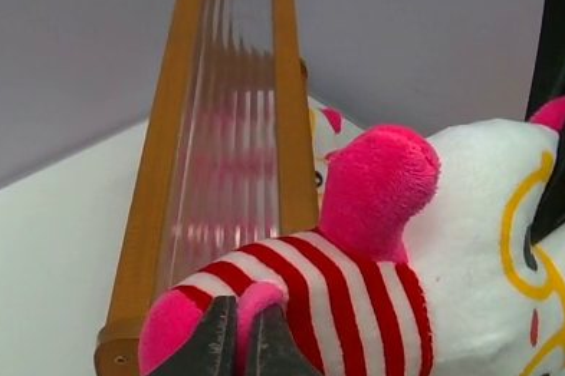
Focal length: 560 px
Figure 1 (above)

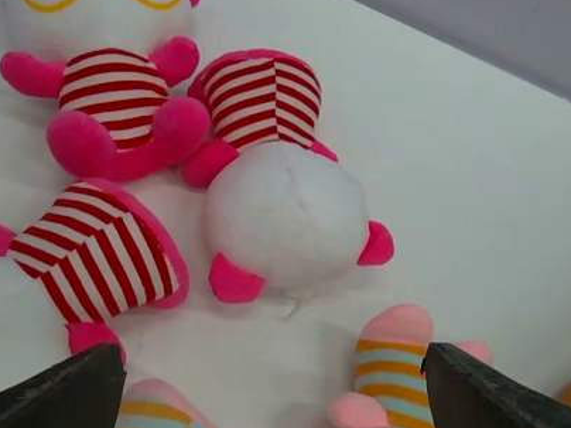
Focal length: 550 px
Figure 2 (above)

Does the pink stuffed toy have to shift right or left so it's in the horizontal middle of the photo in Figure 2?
Right
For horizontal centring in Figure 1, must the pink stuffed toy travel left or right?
Left
